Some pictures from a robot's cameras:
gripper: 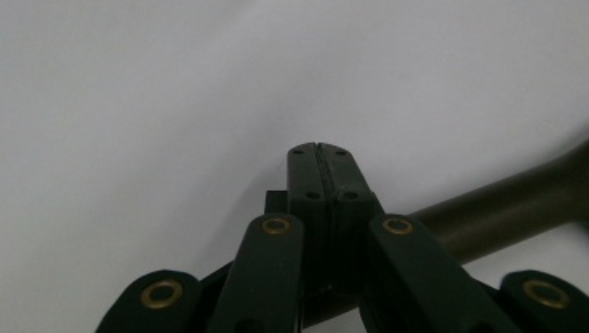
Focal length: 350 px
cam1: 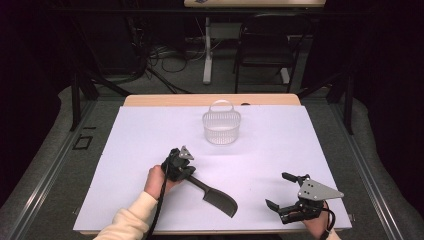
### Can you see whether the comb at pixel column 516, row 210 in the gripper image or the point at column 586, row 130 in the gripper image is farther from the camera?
the point at column 586, row 130 in the gripper image

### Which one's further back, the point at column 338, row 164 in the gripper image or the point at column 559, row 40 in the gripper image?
the point at column 559, row 40 in the gripper image

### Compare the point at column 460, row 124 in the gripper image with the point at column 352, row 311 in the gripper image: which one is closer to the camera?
the point at column 352, row 311 in the gripper image

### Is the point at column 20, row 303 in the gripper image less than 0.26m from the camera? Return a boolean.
true

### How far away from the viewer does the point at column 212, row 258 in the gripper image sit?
roughly 0.109m

